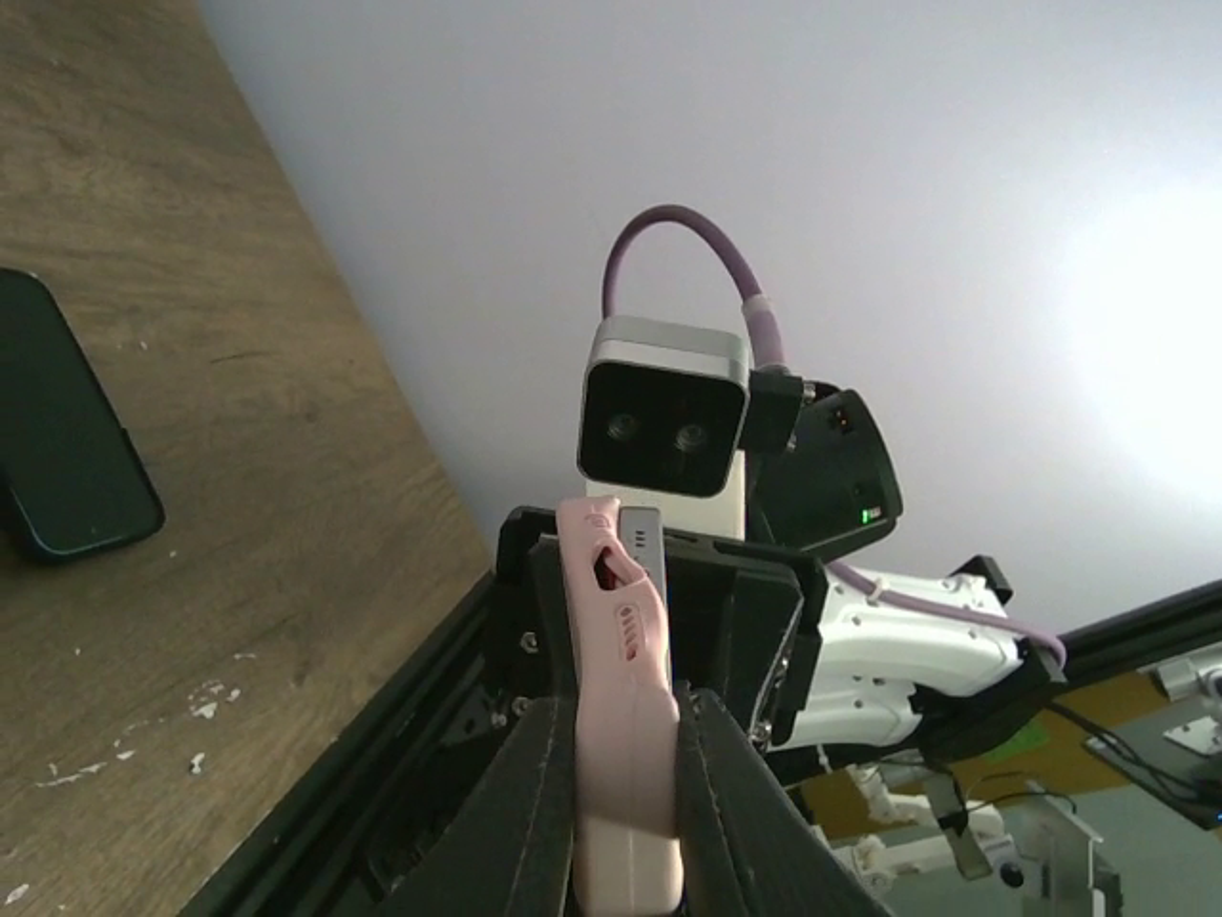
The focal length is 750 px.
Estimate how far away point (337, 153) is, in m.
0.75
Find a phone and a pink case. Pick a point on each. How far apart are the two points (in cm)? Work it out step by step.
Phone: at (79, 497), depth ≈ 35.5 cm
Pink case: at (625, 845), depth ≈ 8.3 cm
Offset in the image plane ≈ 26.1 cm
Depth offset = 35.5 − 8.3 = 27.2 cm
Straight-line distance = √(offset in the image plane² + depth offset²) = √(26.1² + 27.2²) = 37.7 cm
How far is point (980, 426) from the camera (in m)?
0.72
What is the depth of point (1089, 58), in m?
0.64
